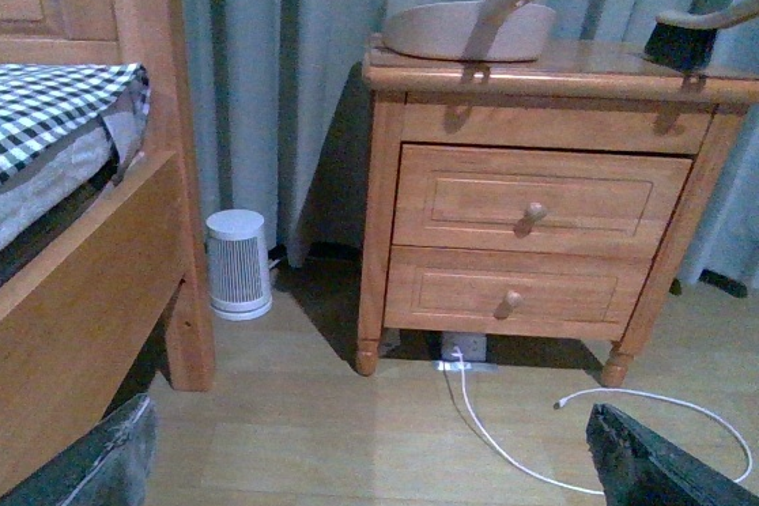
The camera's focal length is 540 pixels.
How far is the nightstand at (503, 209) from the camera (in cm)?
75.4
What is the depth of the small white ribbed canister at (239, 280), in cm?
109.0
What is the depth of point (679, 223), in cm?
75.7
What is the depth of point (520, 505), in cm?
73.5
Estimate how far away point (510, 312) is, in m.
0.859
